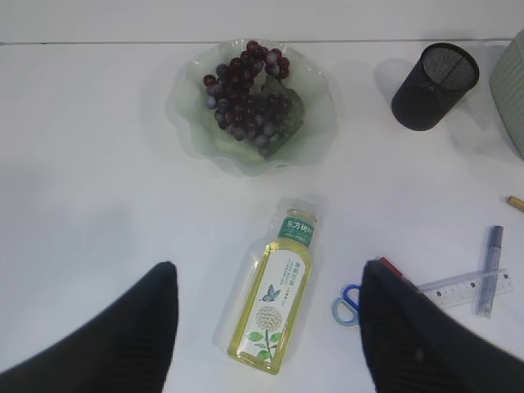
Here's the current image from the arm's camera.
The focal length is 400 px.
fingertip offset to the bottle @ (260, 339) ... 6 millimeters left, 234 millimeters down, 237 millimeters forward
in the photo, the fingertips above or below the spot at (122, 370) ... above
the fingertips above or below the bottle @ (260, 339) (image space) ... above
